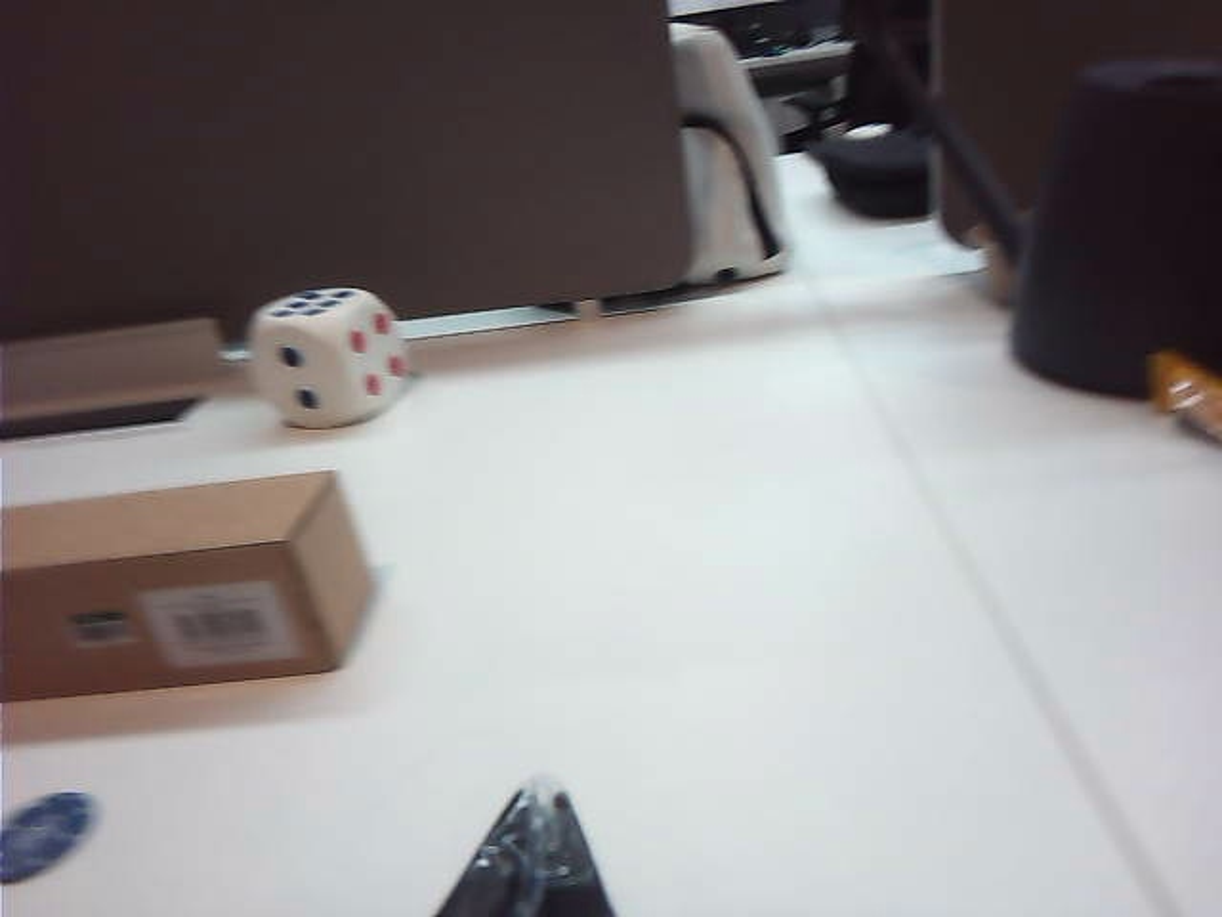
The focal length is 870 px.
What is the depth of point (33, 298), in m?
0.78
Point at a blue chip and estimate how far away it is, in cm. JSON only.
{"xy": [42, 833], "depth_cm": 31.8}
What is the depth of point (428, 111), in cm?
68.6
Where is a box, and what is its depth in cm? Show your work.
Location: (182, 583)
Endpoints: (172, 487), (191, 685)
Size in the image = sqrt((191 - 172)^2 + (685 - 487)^2) = 199 px
Physical size: about 9.1 cm
Depth = focal length * physical size / size in the image = 870 * 9.1 / 199 = 39.8 cm
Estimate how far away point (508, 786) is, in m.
0.31
